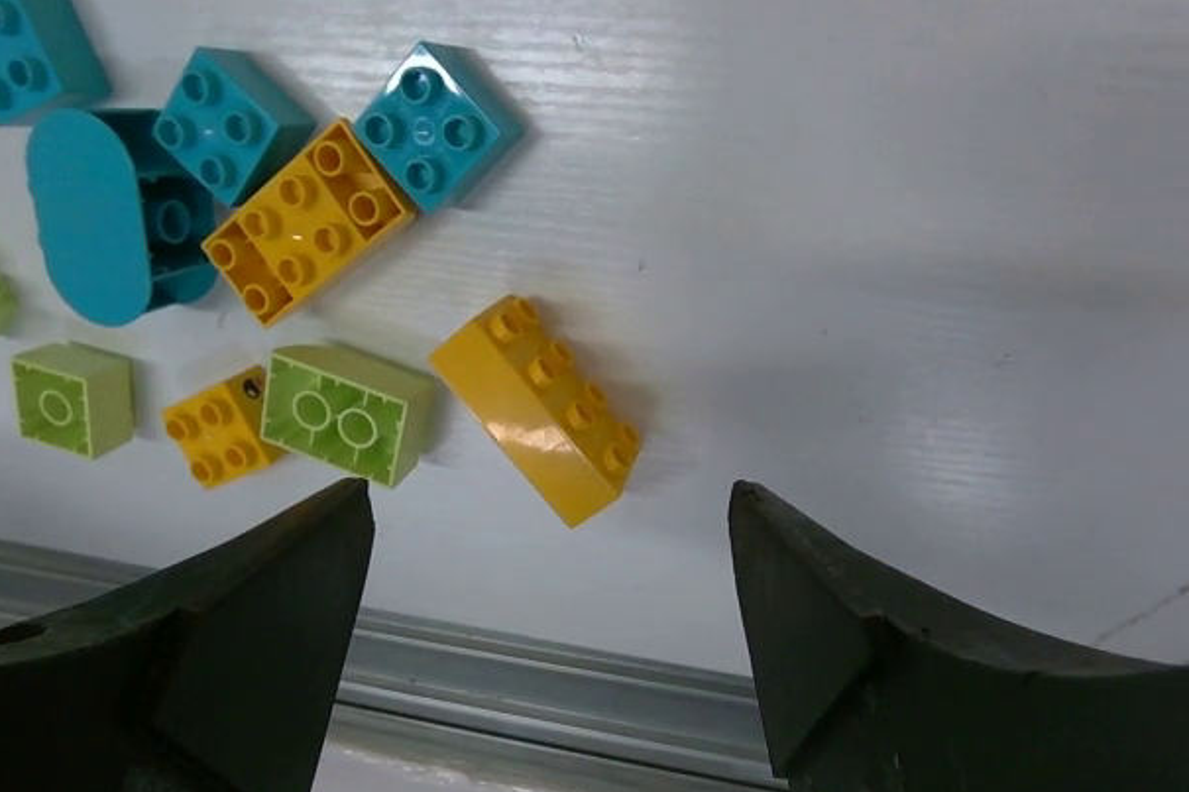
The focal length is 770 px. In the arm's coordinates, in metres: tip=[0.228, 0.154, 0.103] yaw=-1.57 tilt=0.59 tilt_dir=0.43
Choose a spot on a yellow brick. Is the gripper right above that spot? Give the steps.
Yellow brick: pixel (517, 378)
Where the gripper would land: (640, 369)
Gap right in the image: about -0.027 m
Gap up in the image: about 0.004 m
Image right, in the arm's axes = (cos(yaw), sin(yaw)) = (cos(-1.57), sin(-1.57)) = (0.001, -1.000)
Image up, in the arm's axes = (-sin(yaw), cos(yaw)) = (1.000, 0.001)
Move = gap right * image right + gap up * image up = -0.027 * (0.001, -1.000) + 0.004 * (1.000, 0.001) = (0.004, 0.027) m
New position = tip + move = (0.228, 0.154) + (0.004, 0.027) = (0.232, 0.181) m
Distance to move = sqrt(0.004^2 + 0.027^2) = 0.027 m
Lined up (within 0.02 m)? 0.027 >= 0.02, so no
